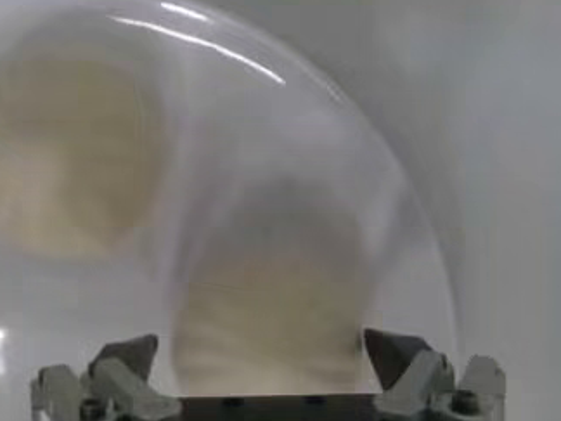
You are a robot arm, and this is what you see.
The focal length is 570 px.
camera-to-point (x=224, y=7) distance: 26 cm
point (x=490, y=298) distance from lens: 28 cm
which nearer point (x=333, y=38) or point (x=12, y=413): point (x=12, y=413)
